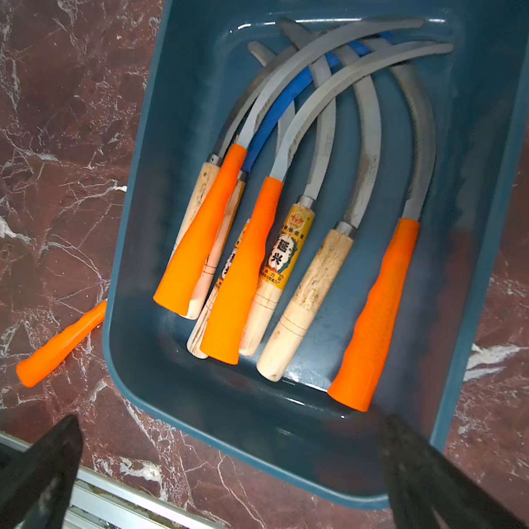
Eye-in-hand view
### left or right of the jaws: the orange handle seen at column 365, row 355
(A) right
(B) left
A

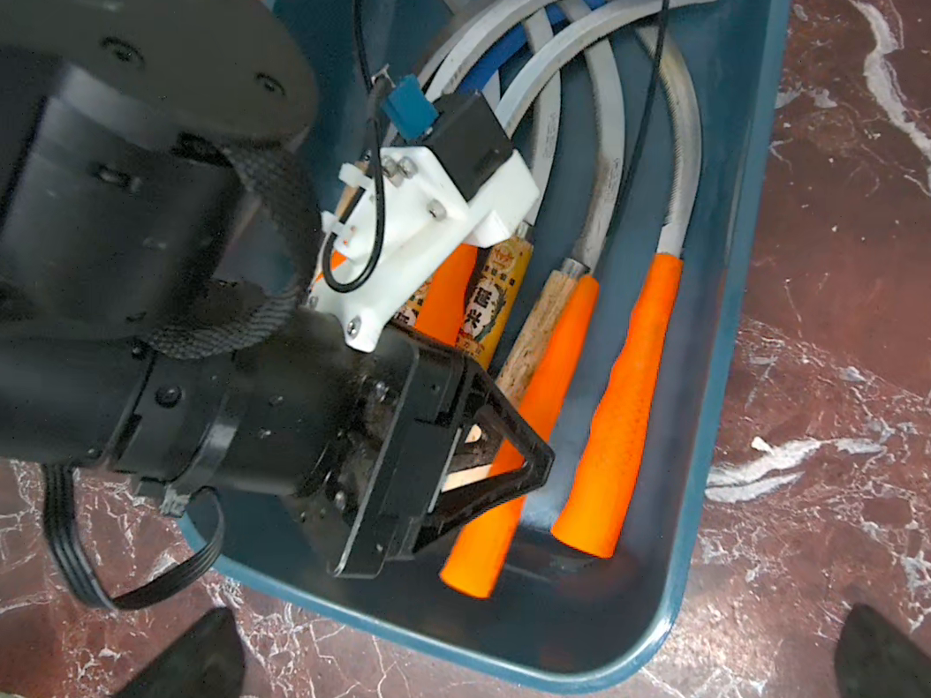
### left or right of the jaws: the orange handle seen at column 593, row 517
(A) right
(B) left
A

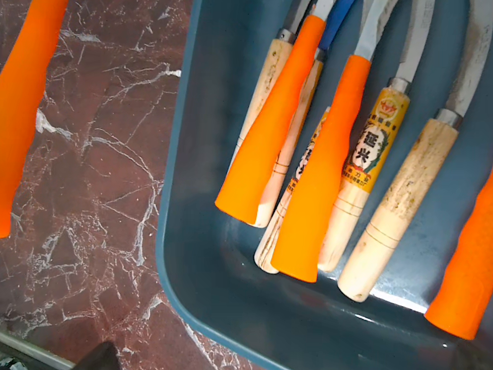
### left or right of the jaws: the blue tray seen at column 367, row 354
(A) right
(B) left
A

